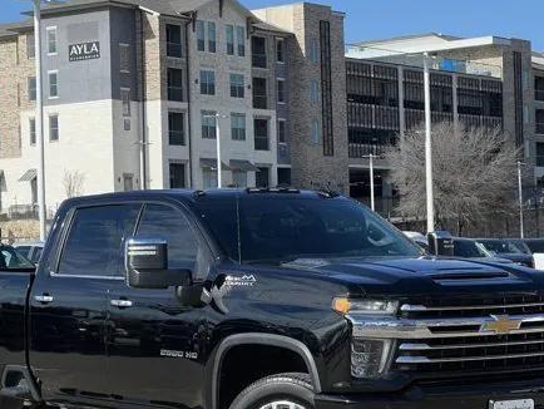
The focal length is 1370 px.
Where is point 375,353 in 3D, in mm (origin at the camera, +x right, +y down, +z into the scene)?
(611, 878, 8077)

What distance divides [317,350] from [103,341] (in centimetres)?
208

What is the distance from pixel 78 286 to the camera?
32.8 ft

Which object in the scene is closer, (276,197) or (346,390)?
(346,390)

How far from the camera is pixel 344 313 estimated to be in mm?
8119

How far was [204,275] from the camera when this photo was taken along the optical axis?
9.14m

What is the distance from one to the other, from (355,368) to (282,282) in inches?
30.7

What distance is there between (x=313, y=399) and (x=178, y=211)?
2039mm

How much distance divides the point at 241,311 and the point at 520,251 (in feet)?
108

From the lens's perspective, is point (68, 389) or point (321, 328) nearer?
point (321, 328)

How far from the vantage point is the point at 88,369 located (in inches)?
386

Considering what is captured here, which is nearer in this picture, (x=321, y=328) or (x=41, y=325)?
(x=321, y=328)

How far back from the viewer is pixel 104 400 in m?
9.76

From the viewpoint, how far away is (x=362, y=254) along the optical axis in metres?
9.48

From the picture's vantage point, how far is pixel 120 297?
9.56m

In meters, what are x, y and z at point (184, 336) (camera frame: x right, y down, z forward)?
(-0.58, 0.88, 9.05)

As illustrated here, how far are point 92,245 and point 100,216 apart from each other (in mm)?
226

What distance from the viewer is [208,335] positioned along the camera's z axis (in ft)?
29.2

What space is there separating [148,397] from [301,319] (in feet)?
5.29

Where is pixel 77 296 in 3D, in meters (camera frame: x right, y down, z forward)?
(-1.42, 0.67, 9.94)

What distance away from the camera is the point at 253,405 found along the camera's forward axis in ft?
28.1
